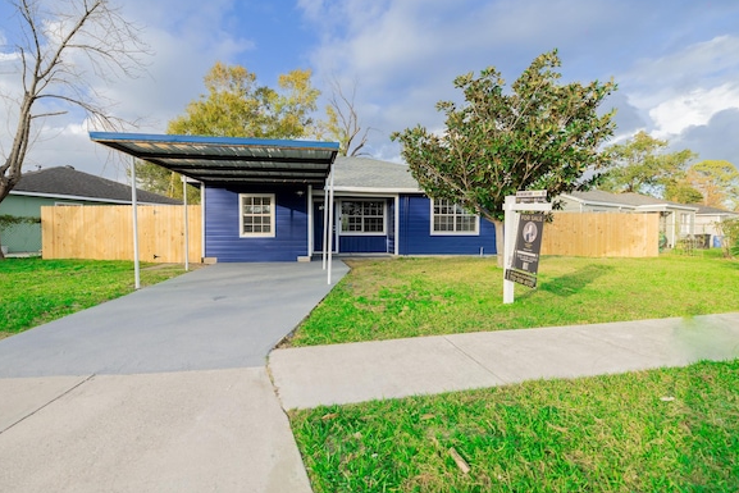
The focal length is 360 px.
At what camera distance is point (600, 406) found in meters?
2.49

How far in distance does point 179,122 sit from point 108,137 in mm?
20315

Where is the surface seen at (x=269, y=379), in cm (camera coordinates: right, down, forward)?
(-82, 109, 296)

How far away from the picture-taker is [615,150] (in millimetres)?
36086

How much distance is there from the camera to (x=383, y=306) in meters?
5.46

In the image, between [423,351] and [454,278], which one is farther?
[454,278]

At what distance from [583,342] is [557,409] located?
1.74 m

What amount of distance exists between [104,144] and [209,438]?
6.27m

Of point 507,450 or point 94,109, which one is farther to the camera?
point 94,109

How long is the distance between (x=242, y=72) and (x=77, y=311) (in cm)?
2378

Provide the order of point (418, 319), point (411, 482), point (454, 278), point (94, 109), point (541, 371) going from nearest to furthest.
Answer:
point (411, 482) → point (541, 371) → point (418, 319) → point (454, 278) → point (94, 109)

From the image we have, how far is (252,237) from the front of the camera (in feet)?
38.5

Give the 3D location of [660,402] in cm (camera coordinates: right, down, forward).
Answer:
(201, 108, 255)

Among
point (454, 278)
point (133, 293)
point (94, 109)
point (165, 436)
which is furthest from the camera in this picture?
point (94, 109)

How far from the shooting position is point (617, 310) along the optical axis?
527 cm

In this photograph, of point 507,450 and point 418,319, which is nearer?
point 507,450

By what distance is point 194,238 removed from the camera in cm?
1191

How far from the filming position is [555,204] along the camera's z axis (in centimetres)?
833

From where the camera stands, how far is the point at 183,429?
221 centimetres

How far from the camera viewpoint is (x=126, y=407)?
2.48m

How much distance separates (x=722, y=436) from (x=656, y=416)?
30cm

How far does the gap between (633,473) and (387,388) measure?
4.98ft

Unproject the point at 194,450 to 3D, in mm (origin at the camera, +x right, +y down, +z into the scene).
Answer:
(-983, 1140, 2008)
